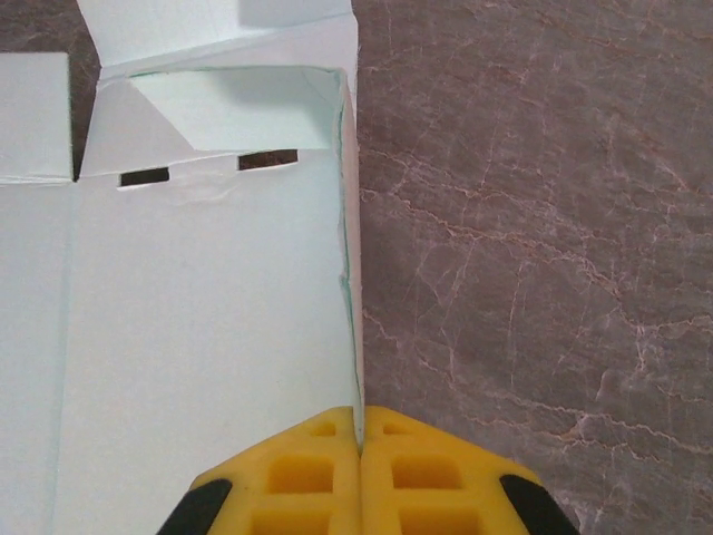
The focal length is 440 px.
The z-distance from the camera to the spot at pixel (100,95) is 153 mm.
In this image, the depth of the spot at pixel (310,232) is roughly 137 mm.
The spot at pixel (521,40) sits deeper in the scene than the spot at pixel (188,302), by 76 mm.
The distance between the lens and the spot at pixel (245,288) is 134 mm.
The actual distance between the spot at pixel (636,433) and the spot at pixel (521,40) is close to 181 mm.
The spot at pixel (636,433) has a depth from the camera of 163 mm.
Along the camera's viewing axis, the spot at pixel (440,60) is 203 mm out.
